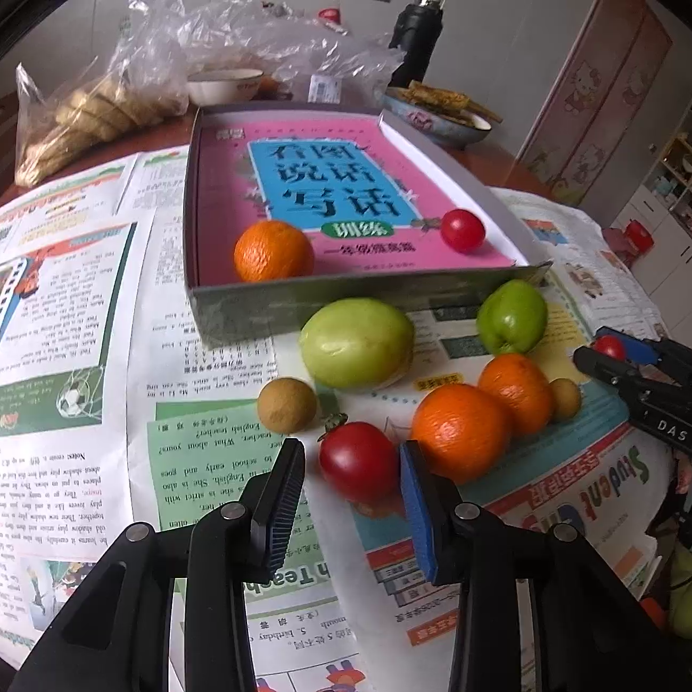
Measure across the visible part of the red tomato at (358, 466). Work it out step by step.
Actual size ~ 3.1 cm
Opposite edges: (358, 421), (358, 503)
Size in pixels = 503 - 421 = 82 px
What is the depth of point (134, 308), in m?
0.152
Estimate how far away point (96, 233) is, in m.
0.175
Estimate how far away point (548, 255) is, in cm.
19.5
